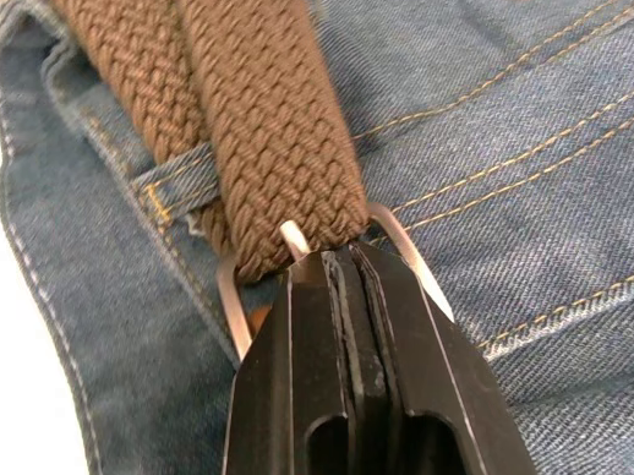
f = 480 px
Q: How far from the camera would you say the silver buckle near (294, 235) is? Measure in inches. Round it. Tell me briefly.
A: Estimated at 4 inches.
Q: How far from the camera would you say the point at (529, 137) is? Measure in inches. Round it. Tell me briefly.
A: Estimated at 5 inches.
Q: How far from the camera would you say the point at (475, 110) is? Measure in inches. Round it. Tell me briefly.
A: Estimated at 5 inches.
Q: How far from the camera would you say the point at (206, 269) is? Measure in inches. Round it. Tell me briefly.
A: Estimated at 4 inches.
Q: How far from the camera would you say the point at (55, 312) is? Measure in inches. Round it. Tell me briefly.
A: Estimated at 4 inches.
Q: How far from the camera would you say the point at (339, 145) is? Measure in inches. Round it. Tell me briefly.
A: Estimated at 4 inches.
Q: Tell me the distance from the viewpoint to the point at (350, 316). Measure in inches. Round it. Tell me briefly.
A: Approximately 3 inches.
